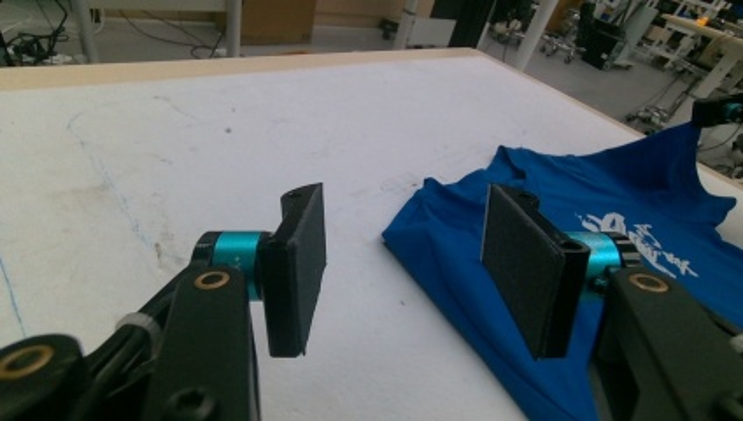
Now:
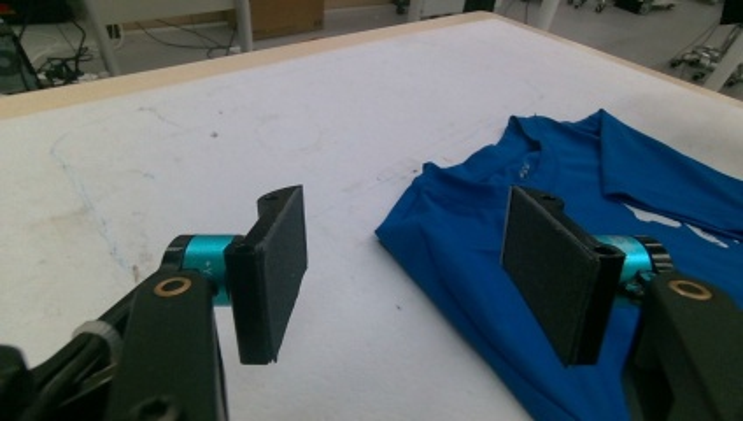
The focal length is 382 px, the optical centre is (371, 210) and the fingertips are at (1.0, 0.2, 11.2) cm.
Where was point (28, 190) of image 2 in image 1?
[47, 161]
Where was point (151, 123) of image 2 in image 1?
[166, 112]
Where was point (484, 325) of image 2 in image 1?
[479, 321]
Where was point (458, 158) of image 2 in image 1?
[452, 178]
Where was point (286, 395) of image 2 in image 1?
[305, 373]
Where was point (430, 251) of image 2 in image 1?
[434, 254]
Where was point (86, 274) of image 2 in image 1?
[110, 246]
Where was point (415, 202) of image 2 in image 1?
[417, 211]
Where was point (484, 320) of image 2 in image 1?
[479, 316]
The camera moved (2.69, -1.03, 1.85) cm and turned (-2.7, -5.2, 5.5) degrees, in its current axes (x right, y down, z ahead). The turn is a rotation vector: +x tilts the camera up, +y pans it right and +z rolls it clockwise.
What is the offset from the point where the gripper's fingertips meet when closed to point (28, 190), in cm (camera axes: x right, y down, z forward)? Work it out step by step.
In image 1: (47, 161)
Lens distortion: small
With the camera's turn undone = (47, 161) rotated by (2.7, 5.2, -5.5) degrees = (97, 174)
Disparity in x = 97 - 28 = 69 px
Pixels from centre = 97 - 371 = -274 px
Depth = (focal length * move right - pixels from centre * move ahead) / disparity = (382 * 2.69 - (-274) * 1.85) / 69 = (1027.58 - (-506.9)) / 69 = 1534.48 / 69 = 22.2 cm
Right of the camera ≈ -20.2 cm
Down from the camera ≈ -1.2 cm
Offset = (right, down, depth) - fingertips = (-20.2, -1.2, 22.2) - (1.0, 0.2, 11.2) = (-21.2, -1.4, 11.0) cm
Would the fingertips close on that exact spot? no
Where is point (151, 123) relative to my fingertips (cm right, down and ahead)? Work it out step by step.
In image 1: (166, 112)
Lens distortion: small
With the camera's turn undone = (166, 112) rotated by (2.7, 5.2, -5.5) degrees = (198, 115)
Disparity in x = 198 - 151 = 47 px
Pixels from centre = 198 - 371 = -173 px
Depth = (focal length * move right - pixels from centre * move ahead) / disparity = (382 * 2.69 - (-173) * 1.85) / 47 = (1027.58 - (-320.05)) / 47 = 1347.63 / 47 = 28.7 cm
Right of the camera ≈ -16.7 cm
Down from the camera ≈ -6.6 cm
Offset = (right, down, depth) - fingertips = (-16.7, -6.6, 28.7) - (1.0, 0.2, 11.2) = (-17.7, -6.8, 17.5) cm
Would the fingertips close on that exact spot? no
